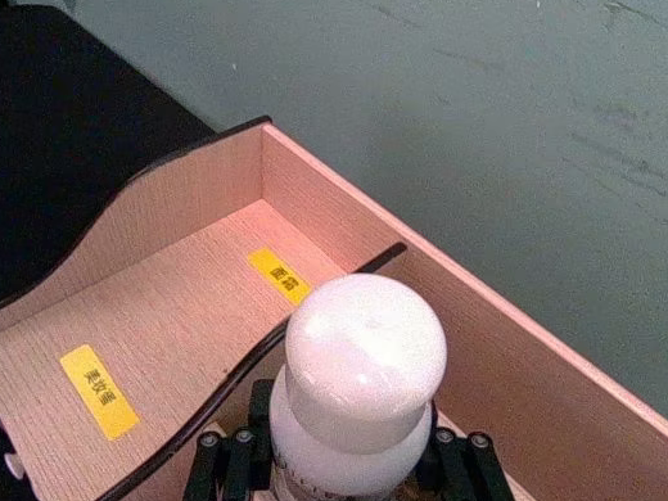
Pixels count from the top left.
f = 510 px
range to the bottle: 9 cm
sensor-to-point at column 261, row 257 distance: 28 cm
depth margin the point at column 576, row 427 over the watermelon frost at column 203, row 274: not in the image
